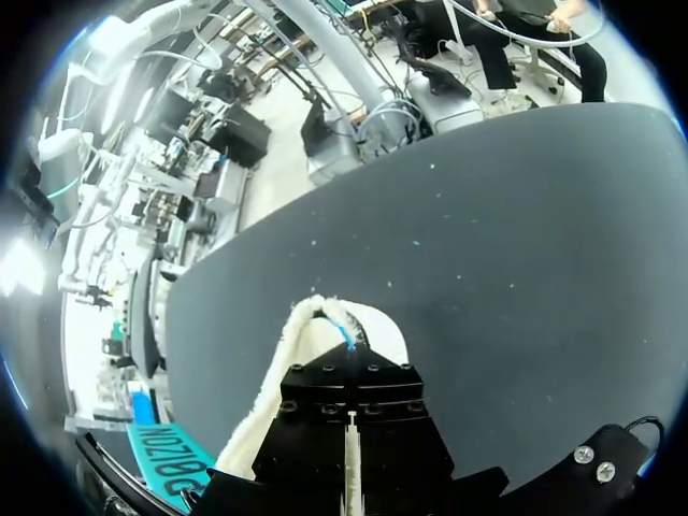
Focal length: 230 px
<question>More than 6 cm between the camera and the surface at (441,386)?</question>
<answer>Yes.</answer>
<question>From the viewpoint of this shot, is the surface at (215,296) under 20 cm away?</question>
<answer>No.</answer>
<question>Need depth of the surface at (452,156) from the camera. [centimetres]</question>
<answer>The depth is 16.1 cm.</answer>
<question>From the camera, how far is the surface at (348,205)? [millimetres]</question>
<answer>The depth is 203 mm.</answer>
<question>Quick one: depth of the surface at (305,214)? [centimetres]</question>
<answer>It's roughly 23.1 cm from the lens.</answer>
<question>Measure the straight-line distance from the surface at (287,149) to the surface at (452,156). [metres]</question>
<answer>Looks like 1.858 m.</answer>
